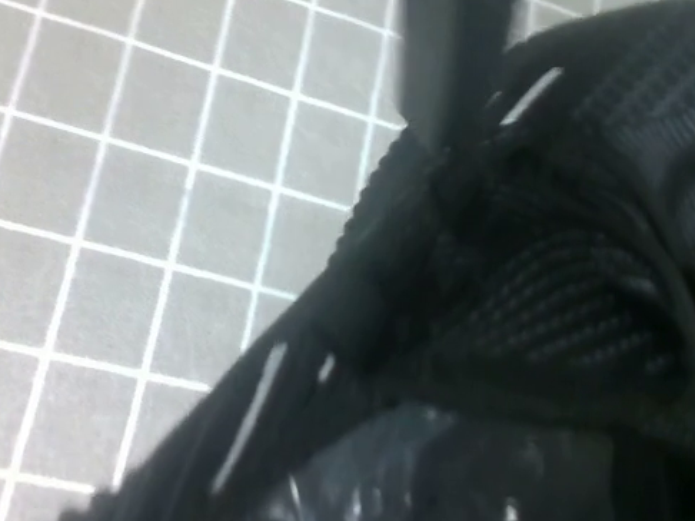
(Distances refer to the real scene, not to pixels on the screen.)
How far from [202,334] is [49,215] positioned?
0.265ft

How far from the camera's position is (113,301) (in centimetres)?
36.4

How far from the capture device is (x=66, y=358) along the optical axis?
0.35 m

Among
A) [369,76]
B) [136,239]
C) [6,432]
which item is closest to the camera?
[6,432]

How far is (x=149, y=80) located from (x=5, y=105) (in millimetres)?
62

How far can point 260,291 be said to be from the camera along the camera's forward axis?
386 millimetres

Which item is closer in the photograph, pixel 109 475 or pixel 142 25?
pixel 109 475

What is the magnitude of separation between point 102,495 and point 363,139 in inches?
7.90

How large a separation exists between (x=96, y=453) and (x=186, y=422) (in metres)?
0.04

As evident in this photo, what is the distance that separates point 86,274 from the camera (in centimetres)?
36.3

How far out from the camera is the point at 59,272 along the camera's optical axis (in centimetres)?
36.0

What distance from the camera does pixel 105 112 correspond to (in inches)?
15.04

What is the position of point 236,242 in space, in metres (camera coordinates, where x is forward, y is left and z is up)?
(0.388, 0.050, 0.008)

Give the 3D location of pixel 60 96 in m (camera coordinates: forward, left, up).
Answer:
(0.377, 0.124, 0.071)

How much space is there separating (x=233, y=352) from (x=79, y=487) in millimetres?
82

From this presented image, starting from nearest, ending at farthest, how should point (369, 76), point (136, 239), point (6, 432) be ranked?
1. point (6, 432)
2. point (136, 239)
3. point (369, 76)

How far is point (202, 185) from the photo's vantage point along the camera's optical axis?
0.39 m

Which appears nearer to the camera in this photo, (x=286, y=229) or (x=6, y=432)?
(x=6, y=432)

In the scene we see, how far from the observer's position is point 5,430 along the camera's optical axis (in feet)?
1.11

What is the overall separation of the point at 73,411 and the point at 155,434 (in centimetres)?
3.4

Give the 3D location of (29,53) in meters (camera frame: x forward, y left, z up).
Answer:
(0.377, 0.137, 0.089)

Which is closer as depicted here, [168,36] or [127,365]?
[127,365]

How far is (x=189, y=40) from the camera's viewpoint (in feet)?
1.32
